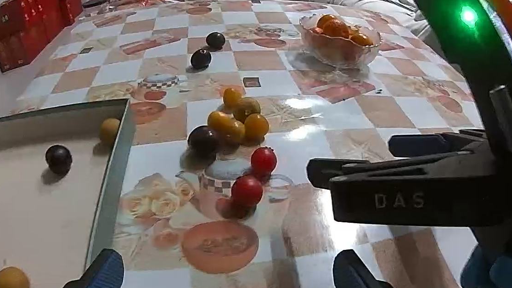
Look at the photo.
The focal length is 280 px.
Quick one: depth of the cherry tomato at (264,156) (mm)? Around 222 mm.
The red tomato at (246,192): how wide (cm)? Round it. Around 2 cm.
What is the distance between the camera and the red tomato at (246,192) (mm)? Around 201 mm.
